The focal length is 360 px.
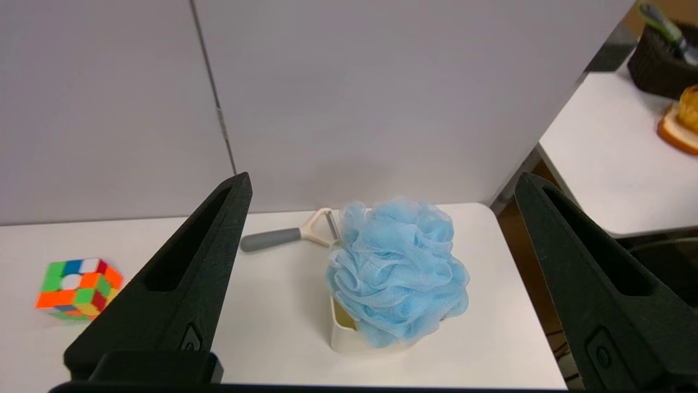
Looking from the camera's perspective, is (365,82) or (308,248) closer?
(365,82)

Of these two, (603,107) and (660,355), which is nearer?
(660,355)

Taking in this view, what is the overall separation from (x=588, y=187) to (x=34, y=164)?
88.1 cm

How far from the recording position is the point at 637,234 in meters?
0.62

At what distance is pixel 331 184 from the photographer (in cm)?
52.5

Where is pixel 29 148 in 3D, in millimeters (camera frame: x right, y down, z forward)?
(-364, -57, 397)

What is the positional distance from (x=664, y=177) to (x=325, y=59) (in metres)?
0.78

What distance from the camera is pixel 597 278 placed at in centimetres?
7.7

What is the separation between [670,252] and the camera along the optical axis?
1.07 metres

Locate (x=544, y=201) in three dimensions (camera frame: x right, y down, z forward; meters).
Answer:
(0.056, 0.001, 0.102)

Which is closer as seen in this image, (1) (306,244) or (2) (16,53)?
(2) (16,53)

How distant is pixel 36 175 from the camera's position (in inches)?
16.95

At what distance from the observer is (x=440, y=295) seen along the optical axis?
34.0cm

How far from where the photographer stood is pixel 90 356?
59 millimetres

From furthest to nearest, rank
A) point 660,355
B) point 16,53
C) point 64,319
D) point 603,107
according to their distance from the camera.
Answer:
1. point 603,107
2. point 64,319
3. point 16,53
4. point 660,355

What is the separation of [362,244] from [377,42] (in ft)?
0.66

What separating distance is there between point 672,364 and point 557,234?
0.127 ft

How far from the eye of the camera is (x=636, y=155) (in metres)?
0.76

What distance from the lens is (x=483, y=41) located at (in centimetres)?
36.7

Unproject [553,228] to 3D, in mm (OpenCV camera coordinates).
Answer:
(55, 8, 96)

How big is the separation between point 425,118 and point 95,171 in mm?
417

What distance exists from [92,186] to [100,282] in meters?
0.13

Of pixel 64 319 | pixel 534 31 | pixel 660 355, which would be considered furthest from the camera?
pixel 64 319
